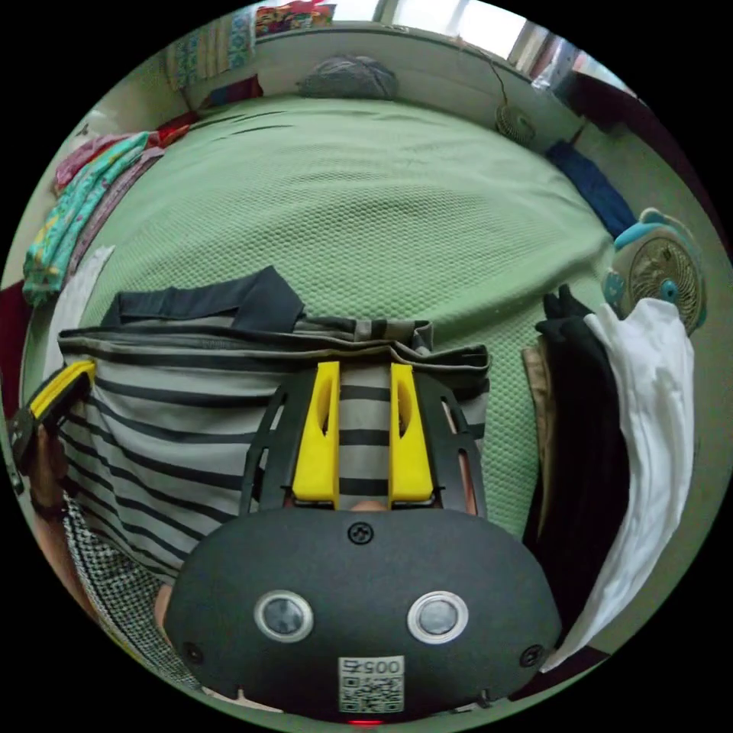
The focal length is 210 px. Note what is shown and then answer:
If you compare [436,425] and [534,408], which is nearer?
[436,425]

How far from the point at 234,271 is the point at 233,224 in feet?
0.220

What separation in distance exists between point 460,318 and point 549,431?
125 millimetres

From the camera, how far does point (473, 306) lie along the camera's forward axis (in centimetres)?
15.1

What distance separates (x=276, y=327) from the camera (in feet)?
0.456

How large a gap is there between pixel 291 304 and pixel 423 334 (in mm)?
96

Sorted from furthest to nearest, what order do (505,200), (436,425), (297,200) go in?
(505,200)
(297,200)
(436,425)

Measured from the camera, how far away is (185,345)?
135 mm

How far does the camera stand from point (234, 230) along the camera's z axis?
161 mm

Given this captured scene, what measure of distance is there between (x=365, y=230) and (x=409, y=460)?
0.640 ft

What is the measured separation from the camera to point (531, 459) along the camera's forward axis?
0.467 feet

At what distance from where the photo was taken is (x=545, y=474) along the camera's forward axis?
0.429 ft

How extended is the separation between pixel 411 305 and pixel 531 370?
11.9 centimetres

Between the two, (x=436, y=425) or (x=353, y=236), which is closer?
(x=436, y=425)

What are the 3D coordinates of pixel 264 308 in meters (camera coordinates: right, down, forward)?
(-0.072, -0.045, 0.140)

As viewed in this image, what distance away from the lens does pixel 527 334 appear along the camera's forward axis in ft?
0.539

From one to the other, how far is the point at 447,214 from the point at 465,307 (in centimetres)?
13.4

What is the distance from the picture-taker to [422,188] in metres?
0.197

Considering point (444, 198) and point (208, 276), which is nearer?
point (208, 276)

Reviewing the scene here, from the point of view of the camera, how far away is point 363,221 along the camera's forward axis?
179 millimetres

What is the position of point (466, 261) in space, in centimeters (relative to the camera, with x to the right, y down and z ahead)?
(10.0, -10.6, 18.0)

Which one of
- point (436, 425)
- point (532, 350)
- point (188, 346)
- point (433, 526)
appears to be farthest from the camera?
point (532, 350)

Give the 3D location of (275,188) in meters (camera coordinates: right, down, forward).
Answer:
(-0.104, -0.210, 0.182)
